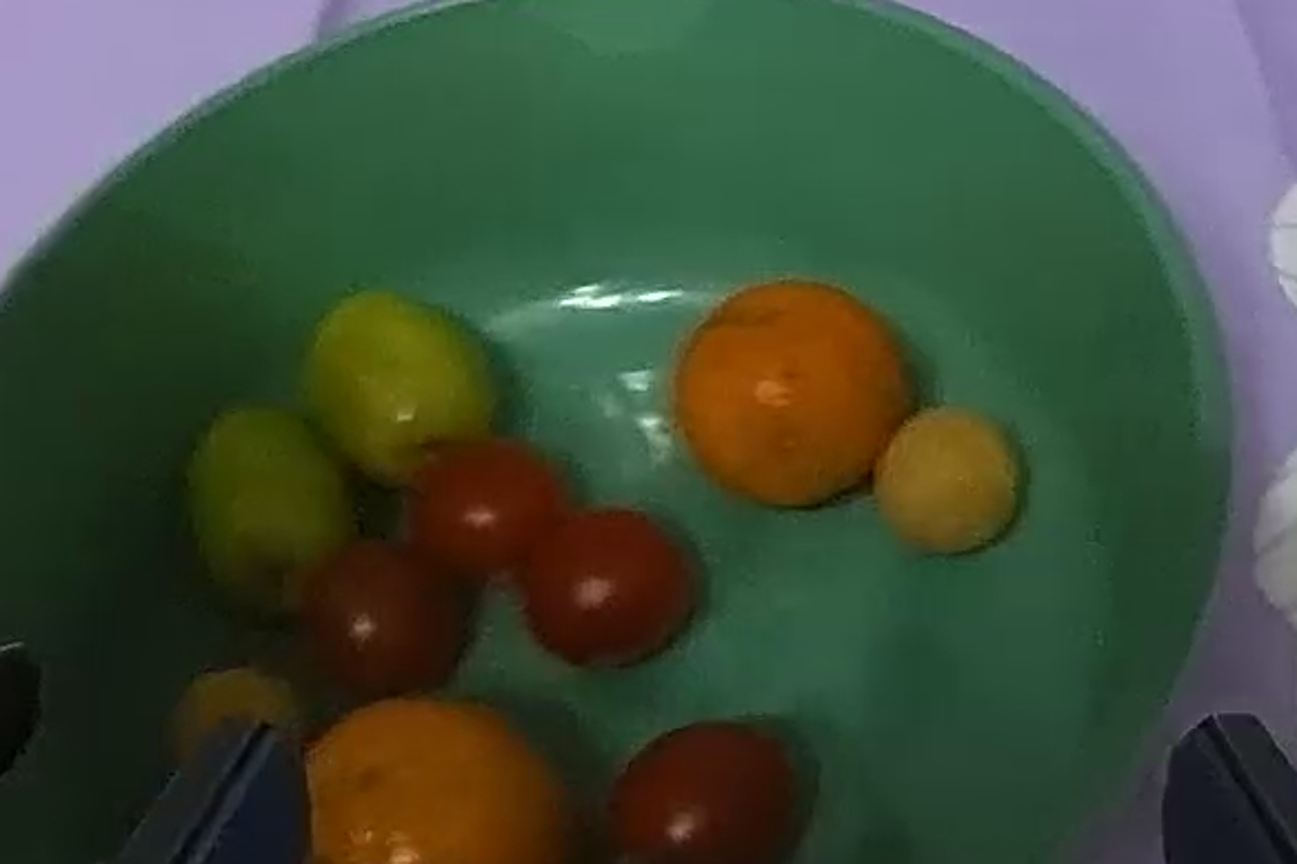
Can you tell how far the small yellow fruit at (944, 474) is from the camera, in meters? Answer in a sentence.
The small yellow fruit at (944, 474) lies at roughly 0.239 m from the camera.
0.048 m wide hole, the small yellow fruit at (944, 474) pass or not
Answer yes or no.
Yes
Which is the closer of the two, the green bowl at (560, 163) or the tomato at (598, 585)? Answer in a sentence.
Between the green bowl at (560, 163) and the tomato at (598, 585), the one closer to the camera is the tomato.
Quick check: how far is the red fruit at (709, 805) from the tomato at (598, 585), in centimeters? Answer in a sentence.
A straight line from the red fruit at (709, 805) to the tomato at (598, 585) would be 4.5 cm long.
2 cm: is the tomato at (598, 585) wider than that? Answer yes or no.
Yes
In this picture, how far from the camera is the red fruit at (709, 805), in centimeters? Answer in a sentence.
The red fruit at (709, 805) has a depth from the camera of 20.6 cm.
